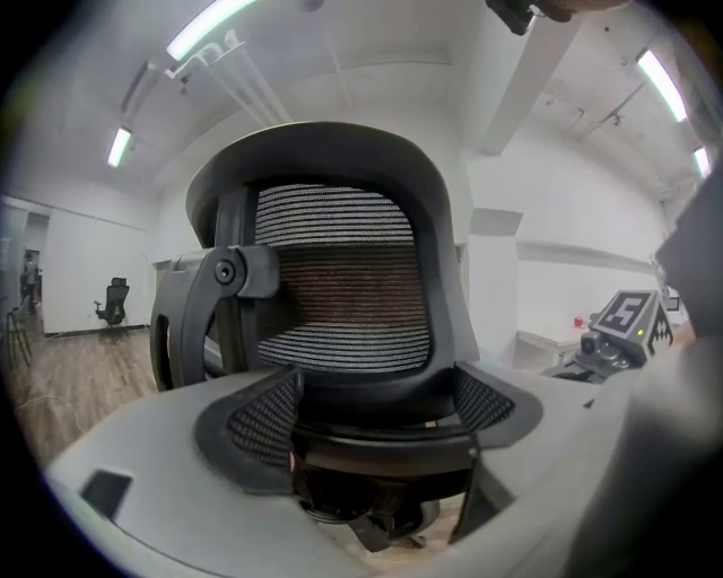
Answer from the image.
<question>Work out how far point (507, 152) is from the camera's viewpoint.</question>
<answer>Around 89.0 cm.</answer>
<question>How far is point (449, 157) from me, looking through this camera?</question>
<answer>About 113.4 cm from the camera.</answer>
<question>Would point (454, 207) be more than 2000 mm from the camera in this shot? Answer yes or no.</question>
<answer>no</answer>
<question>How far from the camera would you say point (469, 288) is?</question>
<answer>Roughly 107.8 cm.</answer>
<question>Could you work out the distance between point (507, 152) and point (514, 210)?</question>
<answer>That's roughly 53.6 cm.</answer>
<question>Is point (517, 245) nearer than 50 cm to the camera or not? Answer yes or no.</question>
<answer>no</answer>
